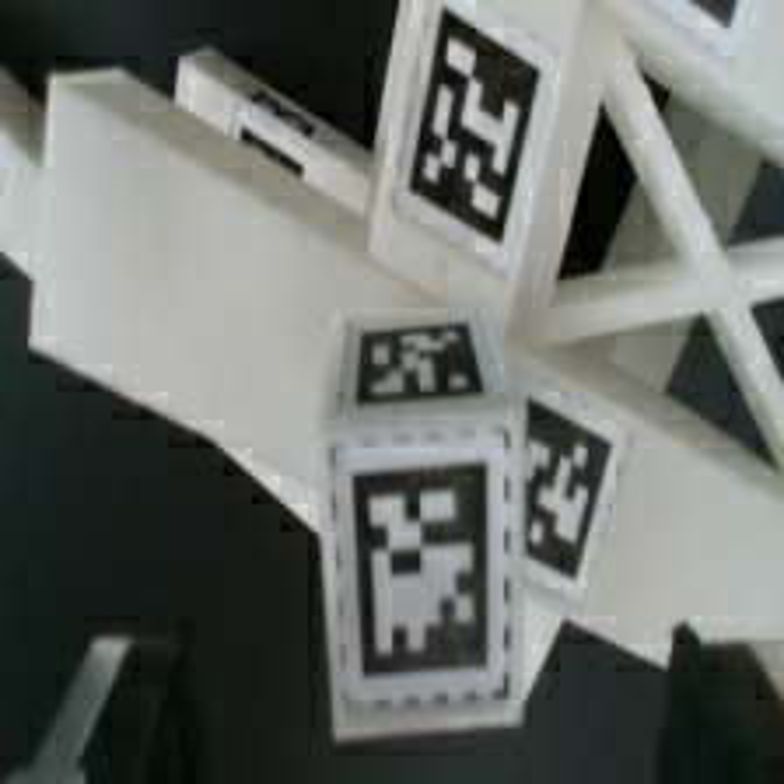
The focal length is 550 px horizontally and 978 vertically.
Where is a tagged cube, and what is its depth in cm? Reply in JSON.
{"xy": [421, 484], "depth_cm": 8.0}
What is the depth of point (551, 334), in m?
0.12
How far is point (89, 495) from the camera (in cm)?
22.2
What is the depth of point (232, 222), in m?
0.10
